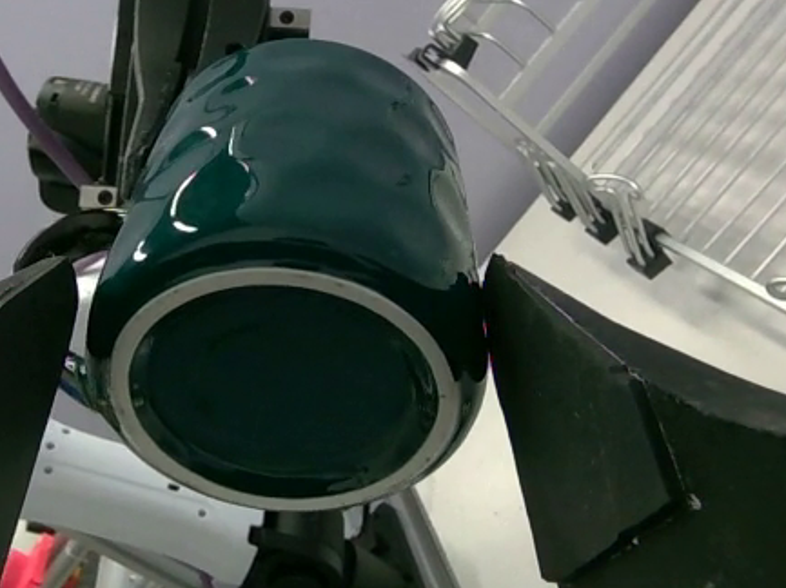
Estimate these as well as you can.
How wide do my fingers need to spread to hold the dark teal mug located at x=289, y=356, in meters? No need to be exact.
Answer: Something like 0.07 meters.
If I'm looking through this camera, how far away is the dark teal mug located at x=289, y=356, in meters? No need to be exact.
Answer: Maybe 0.13 meters.
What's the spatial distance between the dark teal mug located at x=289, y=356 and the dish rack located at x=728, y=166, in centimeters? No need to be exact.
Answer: 55 centimeters or so.
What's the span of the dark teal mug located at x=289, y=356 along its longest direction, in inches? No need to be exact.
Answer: My estimate is 4 inches.
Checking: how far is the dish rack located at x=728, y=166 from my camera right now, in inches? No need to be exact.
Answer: The dish rack located at x=728, y=166 sits about 22 inches away.
